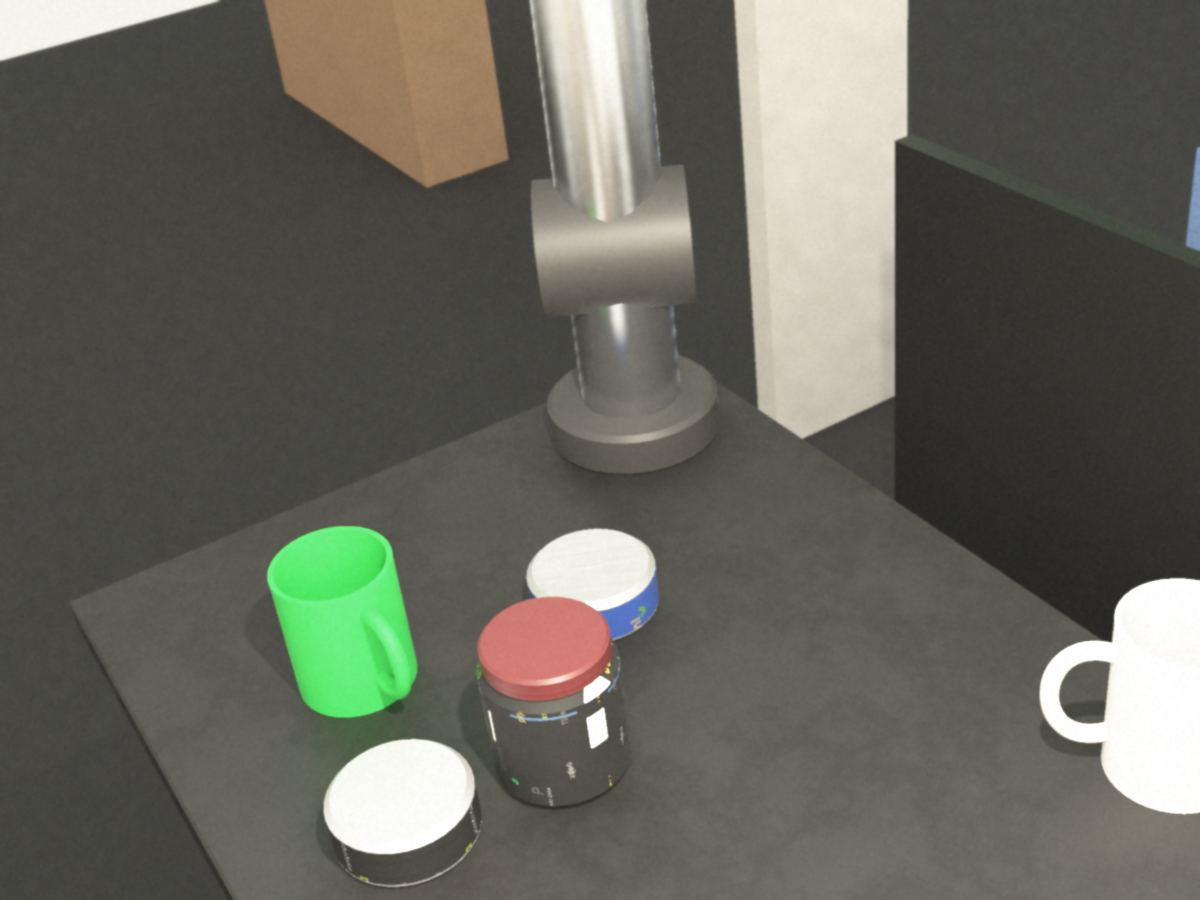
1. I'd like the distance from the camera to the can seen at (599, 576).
Looks like 1.004 meters.
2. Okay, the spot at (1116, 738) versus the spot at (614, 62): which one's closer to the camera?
Should be the spot at (1116, 738).
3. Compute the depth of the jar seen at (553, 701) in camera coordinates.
I'd say 0.843 meters.
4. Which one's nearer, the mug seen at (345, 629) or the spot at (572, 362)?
The mug seen at (345, 629).
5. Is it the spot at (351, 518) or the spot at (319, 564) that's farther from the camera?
My answer is the spot at (351, 518).
